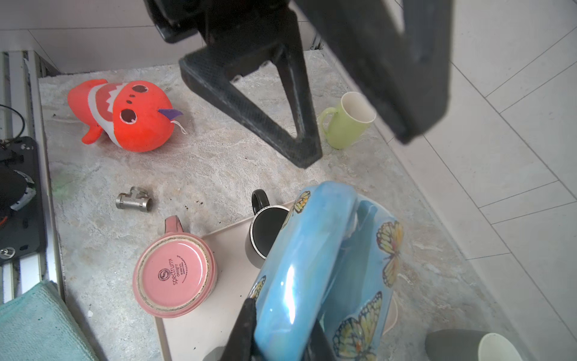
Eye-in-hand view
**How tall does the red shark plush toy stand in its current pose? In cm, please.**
It stands 9.3 centimetres high.

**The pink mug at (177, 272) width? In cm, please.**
roughly 8.5 centimetres

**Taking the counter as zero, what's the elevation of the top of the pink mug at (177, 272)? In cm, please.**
It reaches 12.2 centimetres.

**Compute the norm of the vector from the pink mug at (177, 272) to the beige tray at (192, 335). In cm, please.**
About 13.6 centimetres, straight-line.

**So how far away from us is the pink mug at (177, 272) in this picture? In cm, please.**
The depth is 23.2 centimetres.

